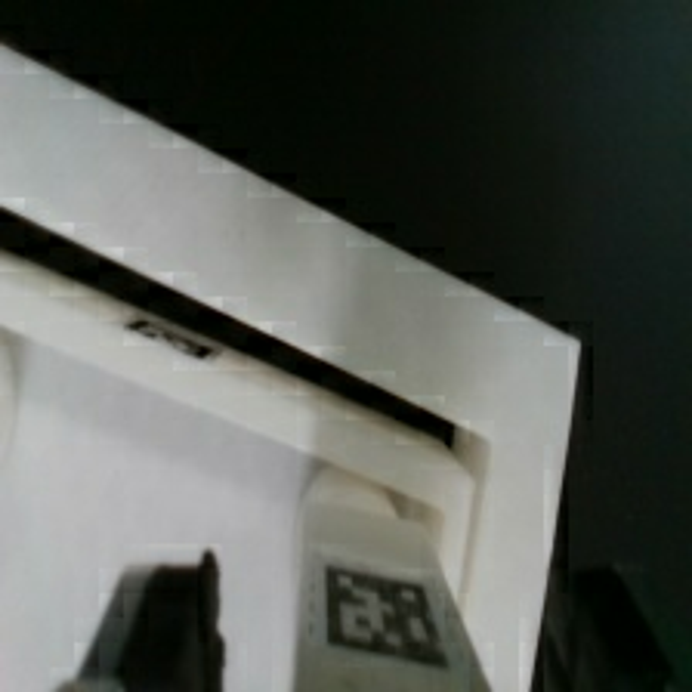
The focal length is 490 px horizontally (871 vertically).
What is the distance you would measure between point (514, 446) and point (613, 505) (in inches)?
2.19

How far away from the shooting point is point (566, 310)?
0.156 meters

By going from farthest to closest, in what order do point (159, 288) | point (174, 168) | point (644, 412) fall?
point (644, 412), point (159, 288), point (174, 168)

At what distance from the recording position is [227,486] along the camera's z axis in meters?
0.144

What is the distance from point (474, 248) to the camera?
0.152 meters

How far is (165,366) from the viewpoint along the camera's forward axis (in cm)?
11.8

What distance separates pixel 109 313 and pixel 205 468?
38 mm

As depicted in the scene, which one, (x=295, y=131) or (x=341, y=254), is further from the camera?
(x=295, y=131)

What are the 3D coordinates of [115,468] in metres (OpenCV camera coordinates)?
(-0.068, 0.021, 0.141)

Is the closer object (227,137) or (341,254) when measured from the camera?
(341,254)

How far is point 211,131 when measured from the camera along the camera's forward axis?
0.144 meters

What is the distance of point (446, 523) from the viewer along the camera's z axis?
0.125 meters

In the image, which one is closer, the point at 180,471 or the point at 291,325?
the point at 291,325

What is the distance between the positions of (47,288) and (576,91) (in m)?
0.153

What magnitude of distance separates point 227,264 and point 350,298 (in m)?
0.030

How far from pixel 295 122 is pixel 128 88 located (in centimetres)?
4.8

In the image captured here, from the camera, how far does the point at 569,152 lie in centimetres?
15.5

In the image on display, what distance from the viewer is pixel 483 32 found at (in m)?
0.151

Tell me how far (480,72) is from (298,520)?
0.313 ft

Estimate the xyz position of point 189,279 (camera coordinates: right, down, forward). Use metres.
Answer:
(-0.039, -0.008, 0.118)

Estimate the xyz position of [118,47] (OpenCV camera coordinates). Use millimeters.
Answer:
(-67, -47, 141)

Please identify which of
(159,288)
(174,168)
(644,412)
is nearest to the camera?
(174,168)

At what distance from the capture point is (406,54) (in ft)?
0.489
